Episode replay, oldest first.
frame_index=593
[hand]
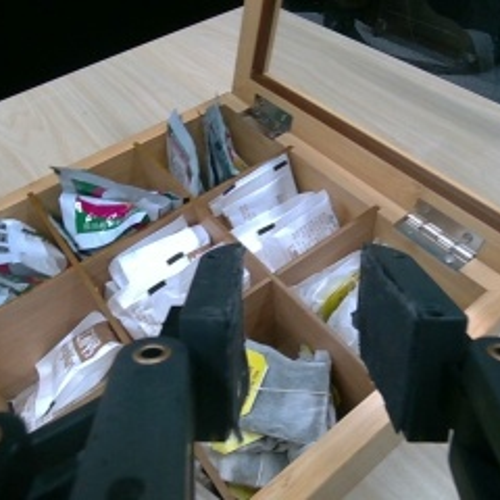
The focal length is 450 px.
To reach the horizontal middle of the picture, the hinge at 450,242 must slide left.
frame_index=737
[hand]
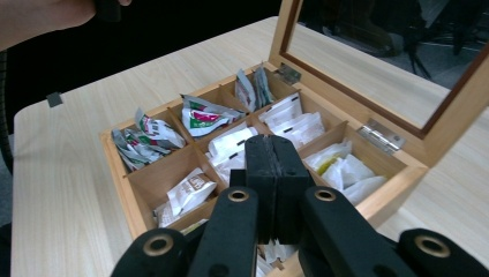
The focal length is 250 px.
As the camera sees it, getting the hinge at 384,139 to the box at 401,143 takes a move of 1 centimeter right, 0 centimeters down and 1 centimeter back.
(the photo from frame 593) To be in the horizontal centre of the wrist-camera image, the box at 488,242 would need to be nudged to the left.
